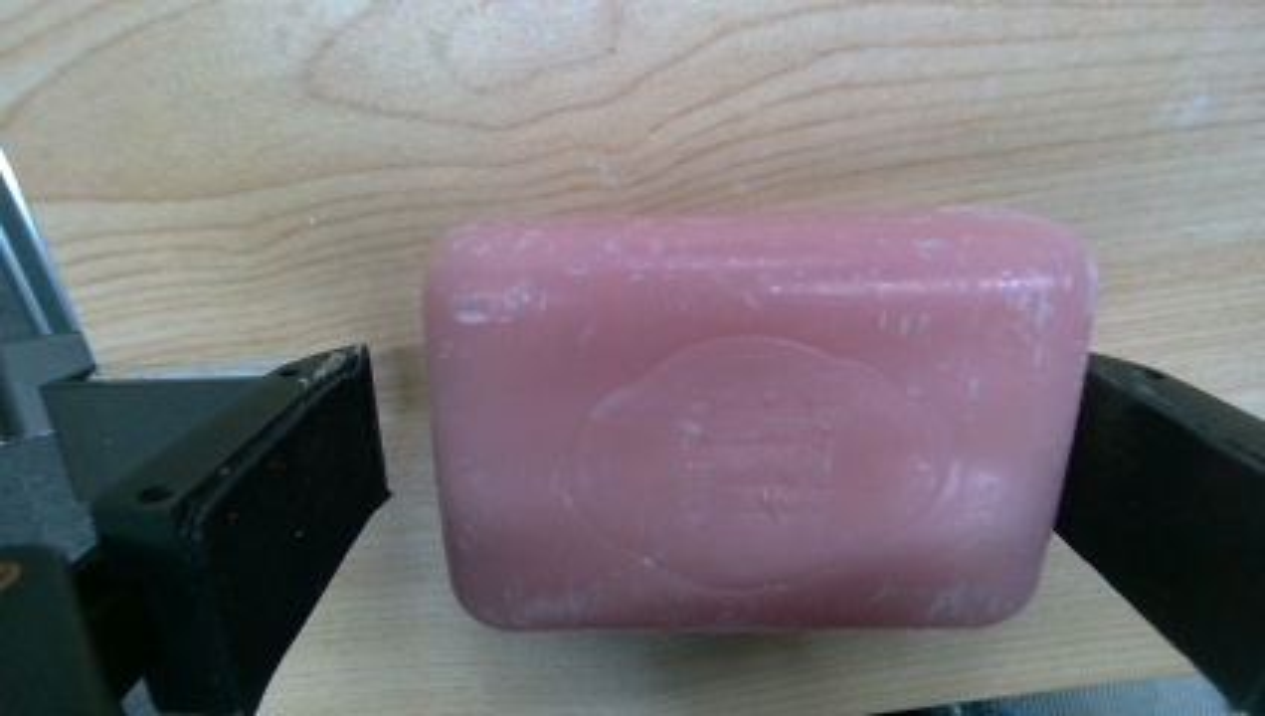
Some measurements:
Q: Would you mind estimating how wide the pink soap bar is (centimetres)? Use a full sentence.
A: The pink soap bar is roughly 5cm across.
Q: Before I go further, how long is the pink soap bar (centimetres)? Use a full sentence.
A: The estimated length of the pink soap bar is 7cm.
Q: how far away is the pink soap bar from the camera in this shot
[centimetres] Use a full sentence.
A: The pink soap bar has a depth from the camera of 6cm.
